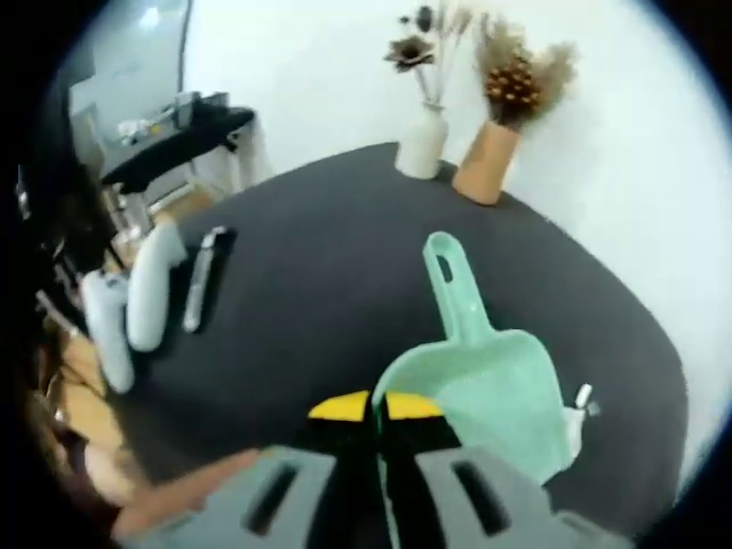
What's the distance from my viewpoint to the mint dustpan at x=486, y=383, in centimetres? roughly 12.6 cm
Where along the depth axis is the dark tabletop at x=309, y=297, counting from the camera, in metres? roughly 0.193 m
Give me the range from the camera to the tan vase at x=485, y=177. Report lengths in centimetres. roughly 34.2 cm
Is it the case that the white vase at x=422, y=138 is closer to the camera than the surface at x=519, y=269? no
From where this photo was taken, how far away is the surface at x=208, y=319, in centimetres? roughly 15.8 cm
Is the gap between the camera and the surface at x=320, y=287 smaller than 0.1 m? no
